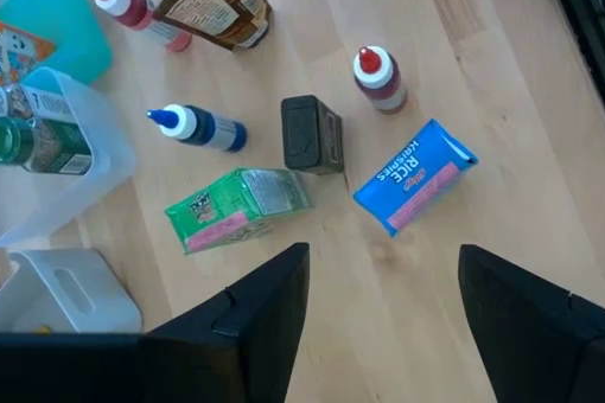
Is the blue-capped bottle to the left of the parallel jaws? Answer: Yes.
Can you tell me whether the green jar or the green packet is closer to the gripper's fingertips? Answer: The green packet.
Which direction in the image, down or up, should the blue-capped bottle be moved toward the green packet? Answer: Down.
